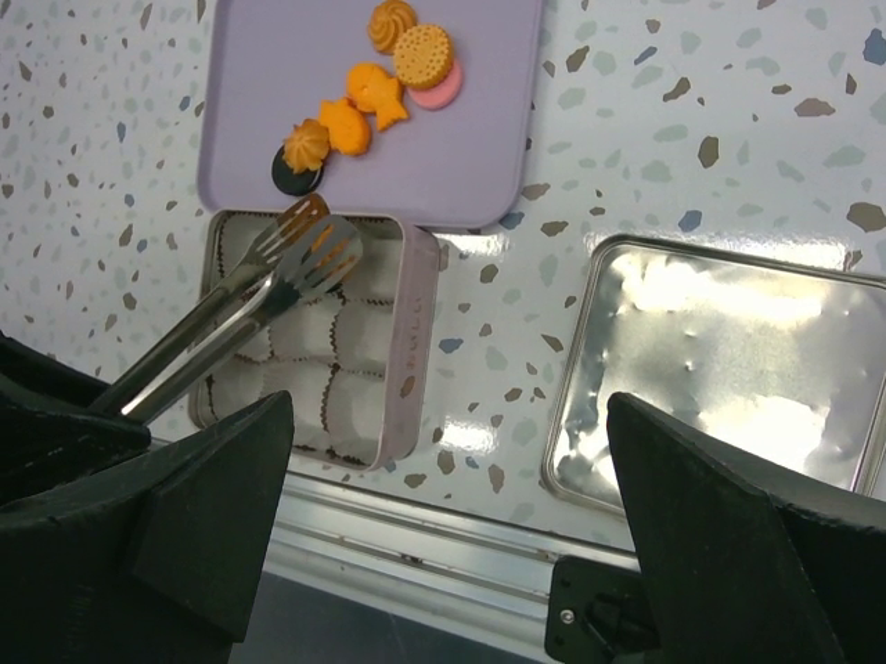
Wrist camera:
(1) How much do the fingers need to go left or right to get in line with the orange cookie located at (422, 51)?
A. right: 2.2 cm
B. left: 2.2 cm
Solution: B
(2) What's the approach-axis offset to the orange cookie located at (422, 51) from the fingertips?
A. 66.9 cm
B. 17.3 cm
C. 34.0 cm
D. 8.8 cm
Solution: C
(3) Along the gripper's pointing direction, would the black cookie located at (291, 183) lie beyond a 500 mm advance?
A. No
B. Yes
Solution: A
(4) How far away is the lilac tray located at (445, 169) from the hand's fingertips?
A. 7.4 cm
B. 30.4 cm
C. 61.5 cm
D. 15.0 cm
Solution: B
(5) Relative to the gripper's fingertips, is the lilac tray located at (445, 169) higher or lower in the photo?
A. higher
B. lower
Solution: A
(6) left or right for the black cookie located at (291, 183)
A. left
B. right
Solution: A
